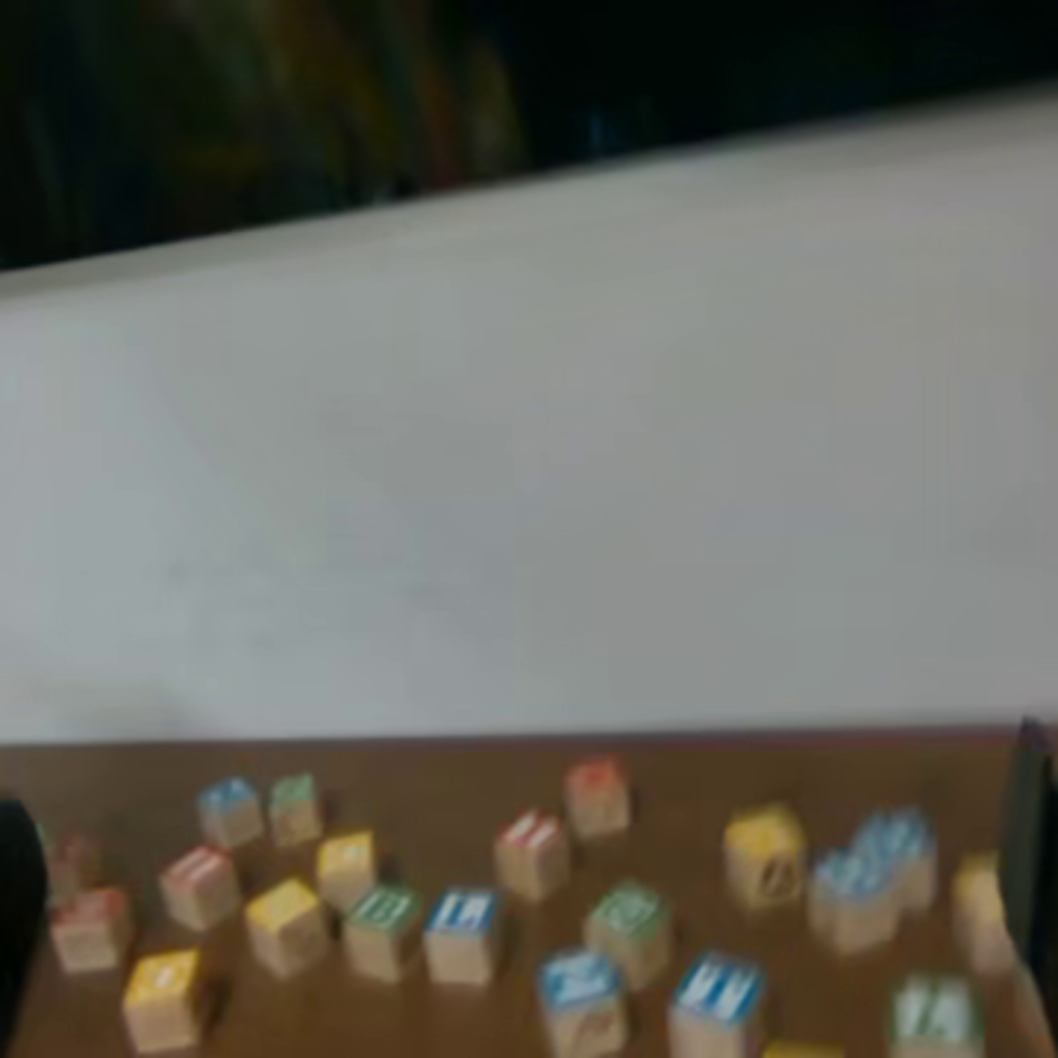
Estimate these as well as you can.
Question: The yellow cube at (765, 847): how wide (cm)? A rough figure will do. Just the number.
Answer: 4

